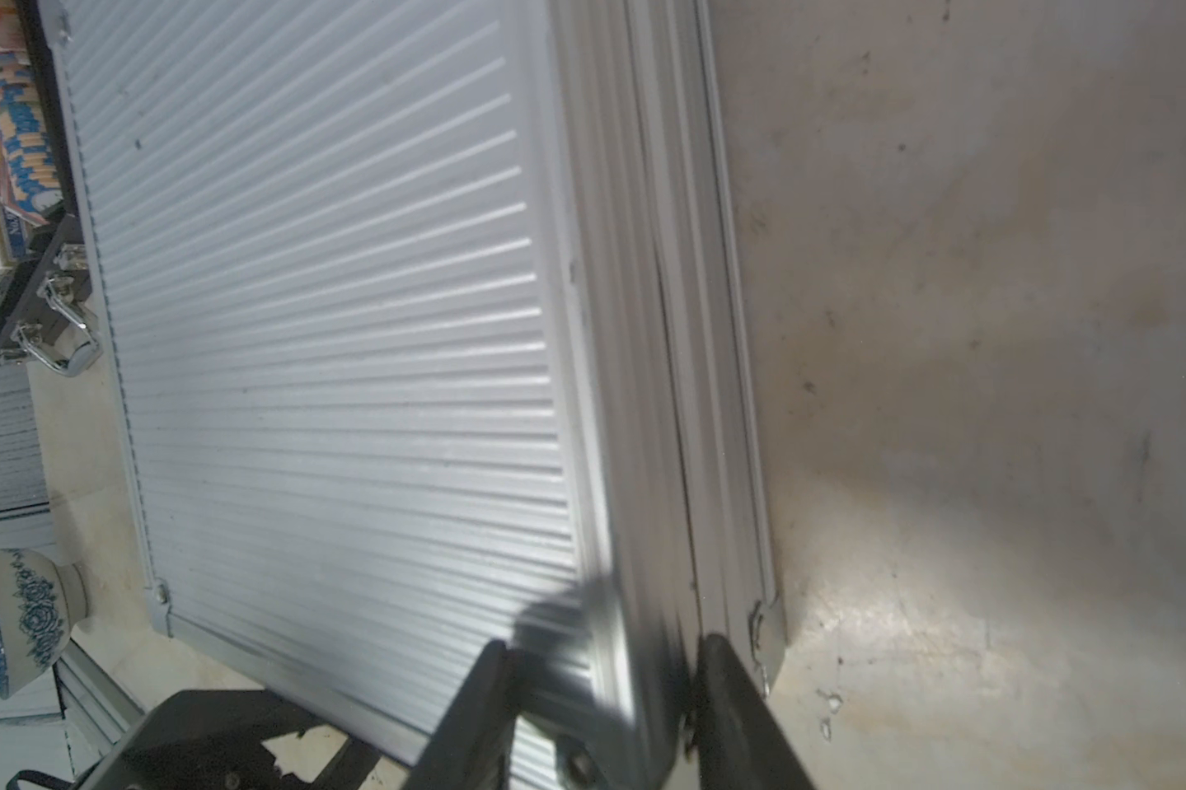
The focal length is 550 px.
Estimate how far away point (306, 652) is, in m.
0.129
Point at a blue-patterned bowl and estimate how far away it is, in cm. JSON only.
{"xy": [23, 623], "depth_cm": 43.8}
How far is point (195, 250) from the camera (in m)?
0.136
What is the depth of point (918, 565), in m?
0.111
